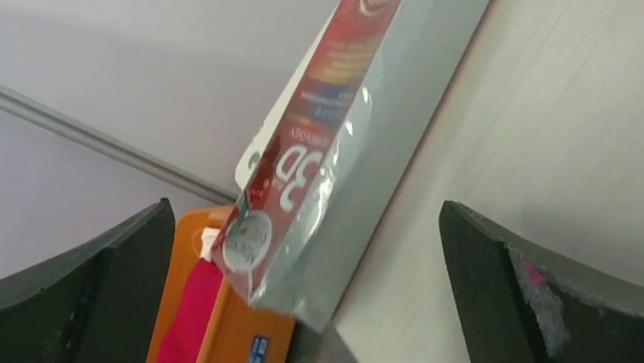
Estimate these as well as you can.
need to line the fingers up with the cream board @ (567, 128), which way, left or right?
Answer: With the gripper as reference, the cream board @ (567, 128) sits to the right.
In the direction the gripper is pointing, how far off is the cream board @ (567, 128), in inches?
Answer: Only counting the approach direction, the cream board @ (567, 128) is forward of the fingertip plane by 0.9 inches.
